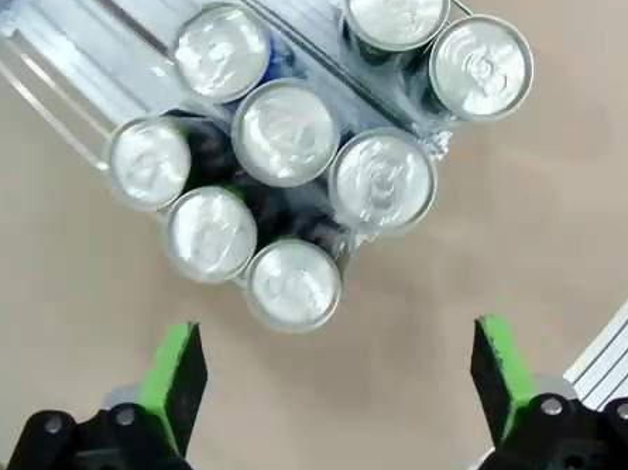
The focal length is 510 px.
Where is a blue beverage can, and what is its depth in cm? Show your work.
Position in the image: (226, 52)
Edge pixels: (192, 89), (266, 26)
Size in the image = √((266 − 192)² + (89 − 26)²) = 97 px
Actual size ≈ 4.8 cm
Distance from the camera = focal length × actual size ÷ size in the image = 510 × 4.8 ÷ 97 = 25.2 cm
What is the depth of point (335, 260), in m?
0.286
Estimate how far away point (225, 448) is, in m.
0.418
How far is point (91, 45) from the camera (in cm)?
38.5
